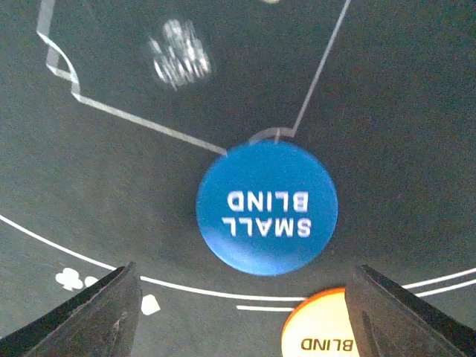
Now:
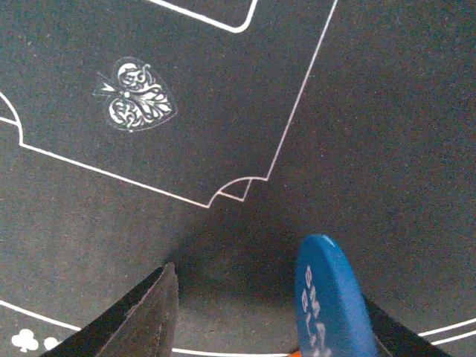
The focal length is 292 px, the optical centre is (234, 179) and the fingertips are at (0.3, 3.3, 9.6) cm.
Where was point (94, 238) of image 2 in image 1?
[135, 184]
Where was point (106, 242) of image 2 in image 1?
[146, 188]
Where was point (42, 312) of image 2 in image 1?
[86, 254]
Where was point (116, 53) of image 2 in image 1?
[162, 10]
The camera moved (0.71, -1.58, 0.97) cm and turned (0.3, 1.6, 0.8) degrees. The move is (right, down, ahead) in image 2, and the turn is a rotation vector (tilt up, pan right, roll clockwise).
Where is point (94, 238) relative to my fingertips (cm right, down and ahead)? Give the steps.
Match in image 1: (135, 184)
Lens distortion: small
Without the rotation = (135, 184) rotated by (-0.3, -1.6, -0.8) degrees = (126, 187)
Disparity in y = 187 - 238 = -51 px
Pixels from centre = 187 - 179 = 8 px
Depth = (focal length * move down - pixels from centre * move ahead) / disparity = (292 * (-1.58) - 8 * 0.97) / (-51) = (-461.36 - 7.76) / (-51) = -469.12 / (-51) = 9.2 cm
Right of the camera = (x - centre x) * depth / focal length = (94 - 234) * 9.2 / 292 = -4.4 cm
Down from the camera = (y - centre y) * depth / focal length = (238 - 179) * 9.2 / 292 = 1.9 cm
Offset = (right, down, depth) - fingertips = (-4.4, 1.9, 9.2) - (0.3, 3.3, 9.6) = (-4.7, -1.4, -0.4) cm
Between the fingers? maybe
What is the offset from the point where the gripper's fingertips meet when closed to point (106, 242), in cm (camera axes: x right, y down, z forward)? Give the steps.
Match in image 1: (146, 188)
Lens distortion: small
Without the rotation = (146, 188) rotated by (-0.3, -1.6, -0.8) degrees = (137, 191)
Disparity in y = 191 - 242 = -51 px
Pixels from centre = 191 - 179 = 12 px
Depth = (focal length * move down - pixels from centre * move ahead) / disparity = (292 * (-1.58) - 12 * 0.97) / (-51) = (-461.36 - 11.64) / (-51) = -473 / (-51) = 9.3 cm
Right of the camera = (x - centre x) * depth / focal length = (106 - 234) * 9.3 / 292 = -4.1 cm
Down from the camera = (y - centre y) * depth / focal length = (242 - 179) * 9.3 / 292 = 2.0 cm
Offset = (right, down, depth) - fingertips = (-4.1, 2.0, 9.3) - (0.3, 3.3, 9.6) = (-4.4, -1.3, -0.3) cm
Between the fingers? maybe
